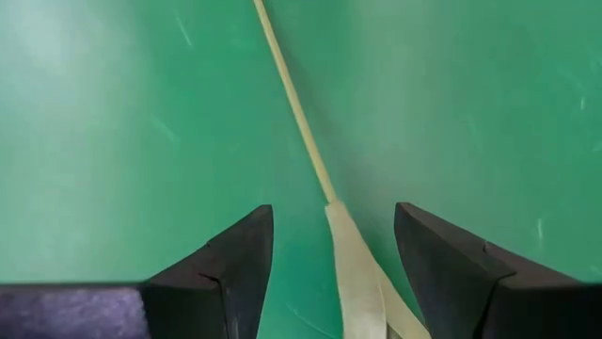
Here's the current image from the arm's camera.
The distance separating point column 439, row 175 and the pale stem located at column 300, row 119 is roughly 7.2 cm.
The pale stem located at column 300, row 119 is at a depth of 15.3 cm.
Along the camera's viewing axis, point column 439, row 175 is 14.2 cm out.
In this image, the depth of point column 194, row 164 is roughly 15.3 cm.
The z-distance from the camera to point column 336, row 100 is 15.5 cm.
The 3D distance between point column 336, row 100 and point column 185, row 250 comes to 10.4 cm.
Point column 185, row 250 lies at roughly 14.4 cm from the camera.
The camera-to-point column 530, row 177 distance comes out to 13.8 cm.
